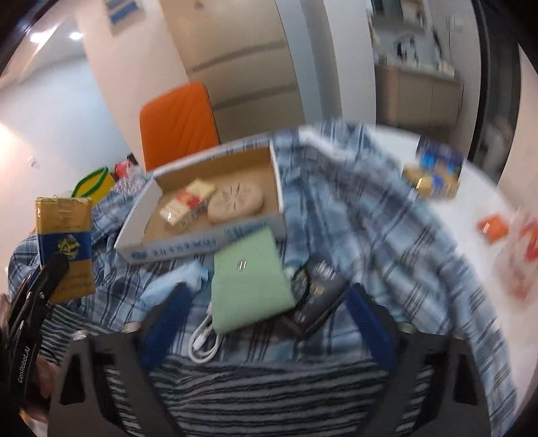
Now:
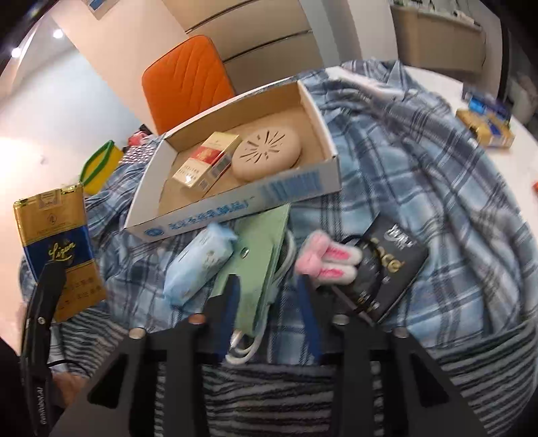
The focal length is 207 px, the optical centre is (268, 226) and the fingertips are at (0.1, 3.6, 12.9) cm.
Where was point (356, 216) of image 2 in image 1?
[297, 255]
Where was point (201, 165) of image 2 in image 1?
[183, 207]
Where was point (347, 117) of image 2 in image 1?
[306, 175]
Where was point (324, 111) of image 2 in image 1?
[287, 170]
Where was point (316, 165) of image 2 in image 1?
[268, 217]
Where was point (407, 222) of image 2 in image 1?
[338, 261]
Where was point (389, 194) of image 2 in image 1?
[326, 239]
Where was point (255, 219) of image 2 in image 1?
[219, 254]
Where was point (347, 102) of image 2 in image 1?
[308, 163]
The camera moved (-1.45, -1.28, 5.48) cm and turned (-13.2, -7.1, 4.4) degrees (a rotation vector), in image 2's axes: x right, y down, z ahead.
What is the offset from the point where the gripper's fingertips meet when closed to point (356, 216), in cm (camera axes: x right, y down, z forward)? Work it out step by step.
Same point in image 1: (297, 255)
Lens distortion: too large to triangulate
Depth ≈ 15.8 cm
Right of the camera ≈ 7.1 cm
Down from the camera ≈ -0.8 cm
Offset = (right, down, depth) - fingertips = (7.1, -0.8, 15.8) - (0.1, 3.6, 12.9) = (7.0, -4.4, 2.9) cm
Would closing now pinch that exact spot? no
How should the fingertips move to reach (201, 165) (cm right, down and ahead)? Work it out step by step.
Same point in image 1: (183, 207)
Lens distortion: small
With the camera's turn undone = (183, 207) rotated by (13.2, 7.1, -4.4) degrees = (206, 165)
Disparity in x = 206 - 201 = 5 px, too small to triangulate
Depth ≈ 23.0 cm
Right of the camera ≈ -8.0 cm
Down from the camera ≈ -7.3 cm
Offset = (right, down, depth) - fingertips = (-8.0, -7.3, 23.0) - (0.1, 3.6, 12.9) = (-8.1, -10.9, 10.1) cm
Would closing now pinch that exact spot? no
